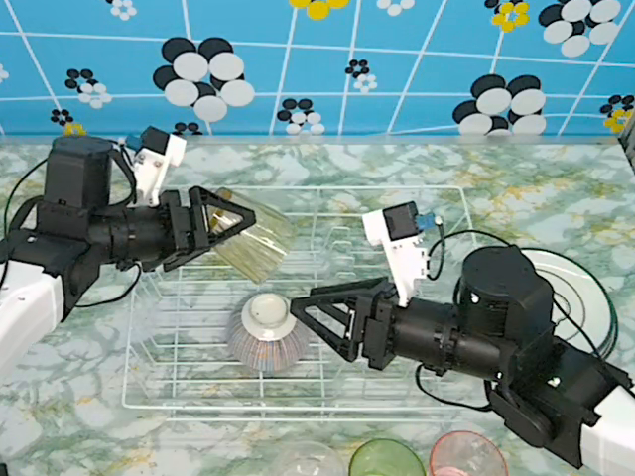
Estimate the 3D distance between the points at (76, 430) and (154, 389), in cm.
10.7
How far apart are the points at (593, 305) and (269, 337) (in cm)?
44.8
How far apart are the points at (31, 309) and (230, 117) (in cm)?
71.8
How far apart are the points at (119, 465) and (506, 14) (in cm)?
83.6
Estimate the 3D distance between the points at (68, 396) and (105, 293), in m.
0.160
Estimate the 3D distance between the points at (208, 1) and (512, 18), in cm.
45.5
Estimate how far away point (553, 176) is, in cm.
117.8
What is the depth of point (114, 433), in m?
0.911
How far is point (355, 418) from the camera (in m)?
0.922
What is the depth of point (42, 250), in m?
0.630
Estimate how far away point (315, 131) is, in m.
1.265
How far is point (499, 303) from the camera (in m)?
0.571
